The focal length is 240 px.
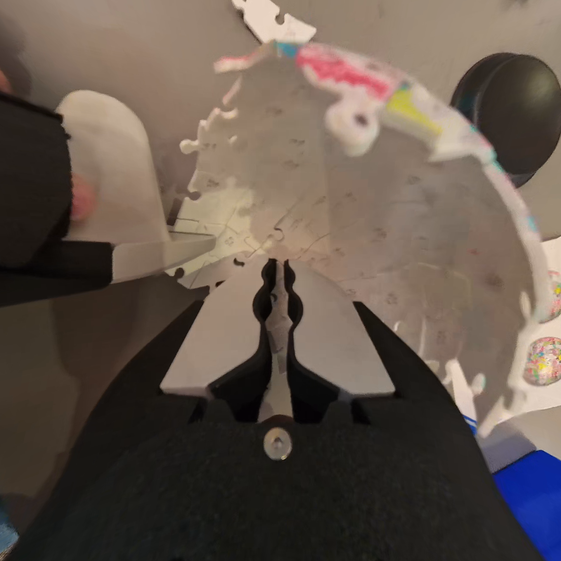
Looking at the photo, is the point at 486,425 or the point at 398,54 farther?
the point at 398,54

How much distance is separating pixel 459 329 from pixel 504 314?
0.018 meters

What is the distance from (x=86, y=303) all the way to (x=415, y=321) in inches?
6.61

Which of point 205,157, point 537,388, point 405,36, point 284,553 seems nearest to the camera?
point 284,553

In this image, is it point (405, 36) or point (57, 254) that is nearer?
point (57, 254)

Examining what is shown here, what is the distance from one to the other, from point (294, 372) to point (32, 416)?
165 mm

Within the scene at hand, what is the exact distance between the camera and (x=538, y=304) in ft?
0.171

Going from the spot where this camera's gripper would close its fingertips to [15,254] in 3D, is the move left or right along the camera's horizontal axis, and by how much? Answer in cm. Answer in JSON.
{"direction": "left", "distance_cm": 5.9}

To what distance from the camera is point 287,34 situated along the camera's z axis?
13.2 centimetres

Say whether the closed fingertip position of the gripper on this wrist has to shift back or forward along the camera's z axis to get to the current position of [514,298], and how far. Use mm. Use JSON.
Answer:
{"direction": "back", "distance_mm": 86}

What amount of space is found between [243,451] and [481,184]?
77mm

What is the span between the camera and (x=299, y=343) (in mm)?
77

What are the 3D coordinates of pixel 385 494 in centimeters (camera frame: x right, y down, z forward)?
(1.9, 3.9, 4.3)

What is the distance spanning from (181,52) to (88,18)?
0.140 feet

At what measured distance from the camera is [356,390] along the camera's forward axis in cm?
6.3

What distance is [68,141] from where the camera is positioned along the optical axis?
0.229 ft

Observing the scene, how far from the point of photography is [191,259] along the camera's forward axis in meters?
0.117

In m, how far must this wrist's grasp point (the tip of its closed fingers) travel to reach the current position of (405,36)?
0.163

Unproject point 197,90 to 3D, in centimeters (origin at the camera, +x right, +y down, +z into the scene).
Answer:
(-4.5, -10.4, 12.9)

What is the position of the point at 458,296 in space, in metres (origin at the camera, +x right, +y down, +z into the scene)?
(0.056, 0.005, 0.075)

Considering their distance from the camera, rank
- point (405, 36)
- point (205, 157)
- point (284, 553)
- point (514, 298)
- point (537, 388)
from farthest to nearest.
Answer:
1. point (537, 388)
2. point (405, 36)
3. point (205, 157)
4. point (514, 298)
5. point (284, 553)

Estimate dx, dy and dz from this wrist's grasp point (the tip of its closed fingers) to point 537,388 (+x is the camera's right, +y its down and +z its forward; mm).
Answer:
(229, 106, 66)

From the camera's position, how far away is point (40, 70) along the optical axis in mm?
114

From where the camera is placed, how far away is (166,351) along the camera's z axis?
0.073 m

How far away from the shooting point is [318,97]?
0.062 m

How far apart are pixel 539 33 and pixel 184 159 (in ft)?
0.851
